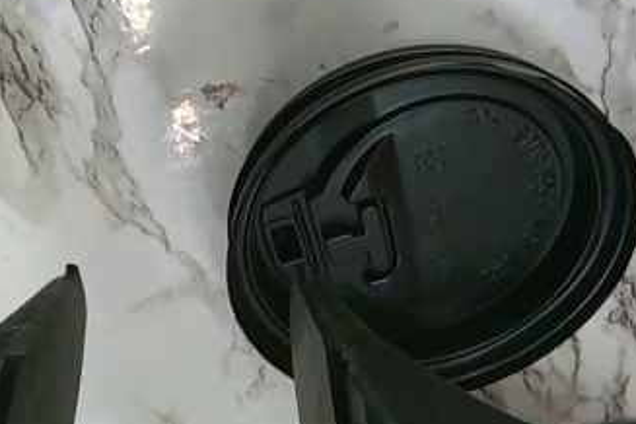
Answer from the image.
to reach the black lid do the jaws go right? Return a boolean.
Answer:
true
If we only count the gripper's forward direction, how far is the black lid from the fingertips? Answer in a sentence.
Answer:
To be level with the black lid, the gripper must still advance 33 mm.
